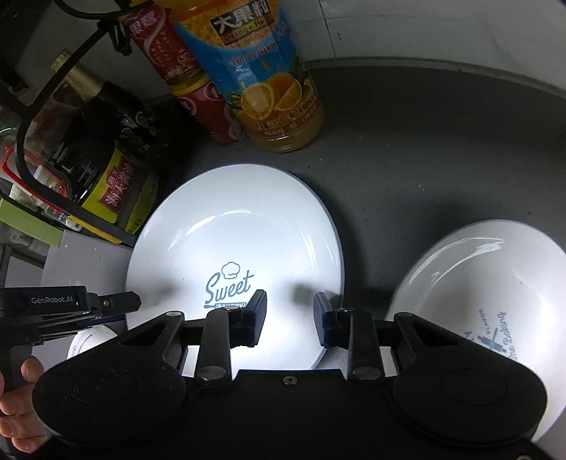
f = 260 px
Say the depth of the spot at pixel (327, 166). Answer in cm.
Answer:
22.7
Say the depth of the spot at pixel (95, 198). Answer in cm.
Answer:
18.7
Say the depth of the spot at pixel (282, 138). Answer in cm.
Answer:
22.4
